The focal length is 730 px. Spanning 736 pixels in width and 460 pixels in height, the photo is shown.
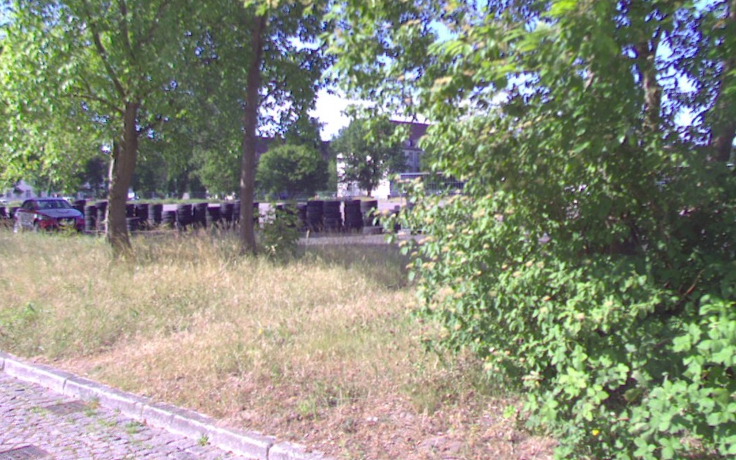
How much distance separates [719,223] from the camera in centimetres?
440

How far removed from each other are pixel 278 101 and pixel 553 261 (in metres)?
7.00

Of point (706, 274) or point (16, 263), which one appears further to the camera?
point (16, 263)

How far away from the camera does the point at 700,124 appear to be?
11.6 feet

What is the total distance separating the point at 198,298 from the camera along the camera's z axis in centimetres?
867

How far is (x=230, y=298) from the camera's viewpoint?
8526 mm

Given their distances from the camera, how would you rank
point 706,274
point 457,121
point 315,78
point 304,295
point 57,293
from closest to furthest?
point 706,274, point 457,121, point 304,295, point 57,293, point 315,78

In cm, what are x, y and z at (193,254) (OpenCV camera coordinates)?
(-283, 38, 1184)

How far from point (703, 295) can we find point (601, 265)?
573 millimetres

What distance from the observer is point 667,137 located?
3686 millimetres

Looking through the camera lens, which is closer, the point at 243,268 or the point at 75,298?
the point at 75,298

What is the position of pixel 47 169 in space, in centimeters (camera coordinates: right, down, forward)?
(-630, -115, 1423)

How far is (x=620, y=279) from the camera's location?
13.7 feet

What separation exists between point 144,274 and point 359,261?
3.16 m

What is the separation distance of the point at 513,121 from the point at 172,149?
13486 millimetres

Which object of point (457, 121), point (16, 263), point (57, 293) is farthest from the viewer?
point (16, 263)

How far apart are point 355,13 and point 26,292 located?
7.50 metres

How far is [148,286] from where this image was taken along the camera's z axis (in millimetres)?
9402

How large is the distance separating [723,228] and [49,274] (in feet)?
28.2

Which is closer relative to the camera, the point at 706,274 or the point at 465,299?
the point at 706,274

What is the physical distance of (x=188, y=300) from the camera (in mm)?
8127

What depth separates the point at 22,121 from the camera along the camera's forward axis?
10.4m

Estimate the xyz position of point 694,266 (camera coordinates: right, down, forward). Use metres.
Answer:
(1.85, 0.20, 4.12)
